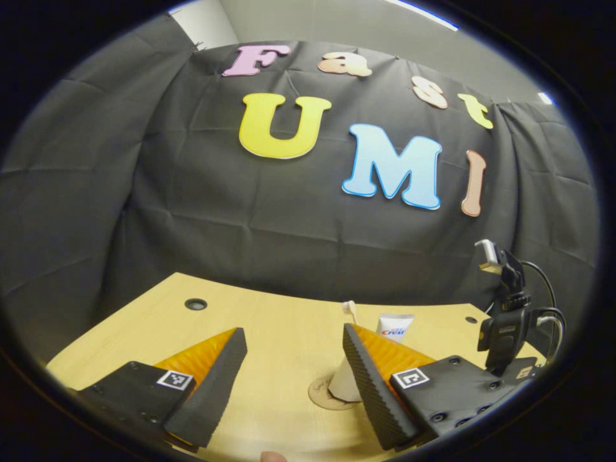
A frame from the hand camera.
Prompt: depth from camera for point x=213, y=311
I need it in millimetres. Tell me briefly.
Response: Looking through the camera, point x=213, y=311 is about 437 mm away.

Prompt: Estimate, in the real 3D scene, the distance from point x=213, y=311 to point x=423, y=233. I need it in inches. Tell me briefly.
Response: Going straight from point x=213, y=311 to point x=423, y=233 covers 33.1 in.

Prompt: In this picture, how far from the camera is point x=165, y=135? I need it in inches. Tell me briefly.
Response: The depth of point x=165, y=135 is 27.3 in.

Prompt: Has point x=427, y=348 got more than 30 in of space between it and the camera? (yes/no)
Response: No.

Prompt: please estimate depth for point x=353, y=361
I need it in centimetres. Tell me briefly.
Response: From the lens, point x=353, y=361 is about 10.0 cm away.

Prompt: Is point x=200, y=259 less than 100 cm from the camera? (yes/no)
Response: Yes.

